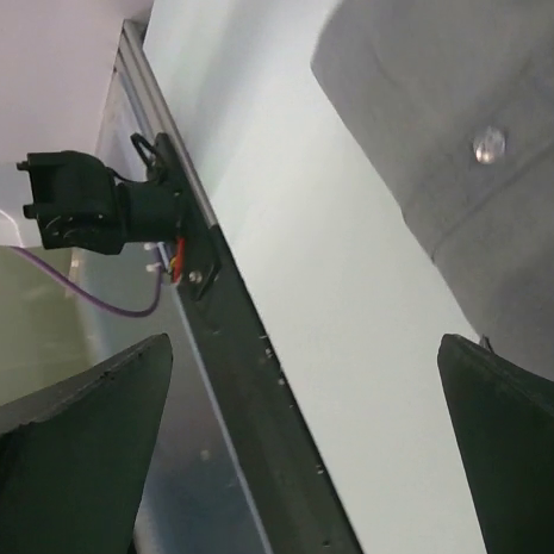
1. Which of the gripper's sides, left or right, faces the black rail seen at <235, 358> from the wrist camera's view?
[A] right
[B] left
B
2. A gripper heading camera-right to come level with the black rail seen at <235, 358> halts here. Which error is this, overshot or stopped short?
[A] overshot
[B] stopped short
A
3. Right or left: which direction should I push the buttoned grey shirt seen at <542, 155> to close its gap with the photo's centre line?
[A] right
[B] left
B
